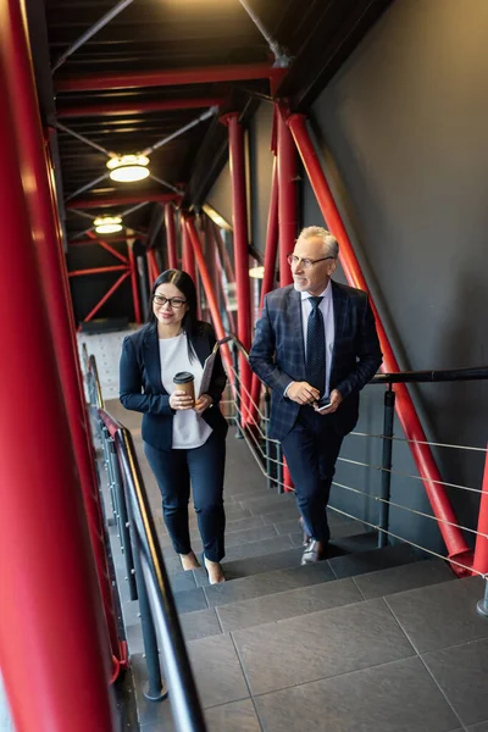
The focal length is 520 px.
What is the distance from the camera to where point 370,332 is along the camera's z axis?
227 centimetres

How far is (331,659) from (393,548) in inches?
38.4

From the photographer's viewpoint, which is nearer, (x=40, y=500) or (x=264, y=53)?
(x=40, y=500)

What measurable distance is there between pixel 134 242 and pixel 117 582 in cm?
1364

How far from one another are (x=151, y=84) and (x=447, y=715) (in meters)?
4.14

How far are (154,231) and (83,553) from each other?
12456 millimetres

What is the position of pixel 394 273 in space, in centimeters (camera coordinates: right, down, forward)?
(82, -50, 282)

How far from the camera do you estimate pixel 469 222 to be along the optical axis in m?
2.21

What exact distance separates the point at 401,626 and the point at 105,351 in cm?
1270

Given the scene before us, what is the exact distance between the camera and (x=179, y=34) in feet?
12.3

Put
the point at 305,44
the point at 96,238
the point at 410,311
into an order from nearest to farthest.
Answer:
1. the point at 410,311
2. the point at 305,44
3. the point at 96,238

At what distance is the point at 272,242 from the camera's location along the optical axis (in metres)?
4.46

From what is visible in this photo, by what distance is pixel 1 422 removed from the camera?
0.80 m

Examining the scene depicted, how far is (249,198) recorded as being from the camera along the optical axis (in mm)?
5270

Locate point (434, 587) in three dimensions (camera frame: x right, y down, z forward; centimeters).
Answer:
(72, 84, 196)

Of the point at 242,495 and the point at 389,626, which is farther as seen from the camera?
the point at 242,495

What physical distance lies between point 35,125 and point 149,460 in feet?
4.91

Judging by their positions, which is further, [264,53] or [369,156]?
[264,53]

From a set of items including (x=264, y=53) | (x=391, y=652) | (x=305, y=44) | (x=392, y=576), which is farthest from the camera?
(x=264, y=53)

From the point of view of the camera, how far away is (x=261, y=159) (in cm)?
479

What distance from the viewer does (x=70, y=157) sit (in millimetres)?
6934

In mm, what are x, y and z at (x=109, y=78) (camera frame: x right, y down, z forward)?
(-987, -2103, 3795)

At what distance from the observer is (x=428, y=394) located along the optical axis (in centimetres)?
263
